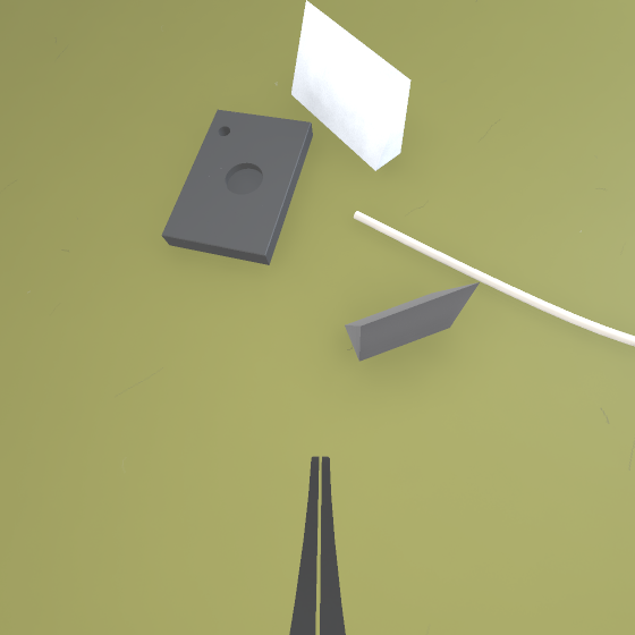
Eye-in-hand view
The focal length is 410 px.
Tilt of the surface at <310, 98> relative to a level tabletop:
68°
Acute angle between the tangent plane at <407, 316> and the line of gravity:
0°
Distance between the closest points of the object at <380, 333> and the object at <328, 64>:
9 centimeters
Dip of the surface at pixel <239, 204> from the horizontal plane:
0°
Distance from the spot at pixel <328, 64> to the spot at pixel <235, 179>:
9 centimeters
